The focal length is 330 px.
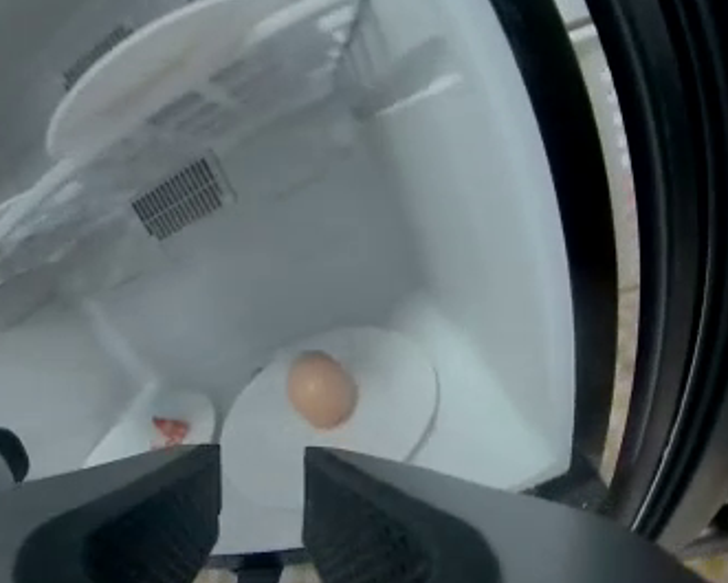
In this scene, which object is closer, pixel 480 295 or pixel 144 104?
pixel 144 104

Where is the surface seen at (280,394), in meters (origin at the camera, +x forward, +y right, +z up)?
(0.257, -0.064, -0.084)

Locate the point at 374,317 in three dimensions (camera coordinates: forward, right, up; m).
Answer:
(0.313, 0.010, -0.024)

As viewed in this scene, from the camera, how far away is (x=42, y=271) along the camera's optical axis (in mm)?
241

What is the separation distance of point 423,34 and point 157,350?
0.37 meters

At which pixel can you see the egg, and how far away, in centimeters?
(320,386), 20.6 centimeters

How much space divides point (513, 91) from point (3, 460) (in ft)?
0.62

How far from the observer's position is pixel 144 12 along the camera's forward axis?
0.19 meters

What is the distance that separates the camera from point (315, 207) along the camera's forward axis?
0.941ft

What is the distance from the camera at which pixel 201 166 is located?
0.851ft

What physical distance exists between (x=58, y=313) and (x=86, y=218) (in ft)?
0.43

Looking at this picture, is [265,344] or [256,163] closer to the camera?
[256,163]

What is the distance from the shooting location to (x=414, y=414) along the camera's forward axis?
200 millimetres

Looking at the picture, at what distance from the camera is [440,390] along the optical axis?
0.686ft

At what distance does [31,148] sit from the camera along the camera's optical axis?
8.20 inches

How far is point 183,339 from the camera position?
31.9cm

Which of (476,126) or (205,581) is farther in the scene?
(205,581)

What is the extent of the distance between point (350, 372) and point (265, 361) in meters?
0.11
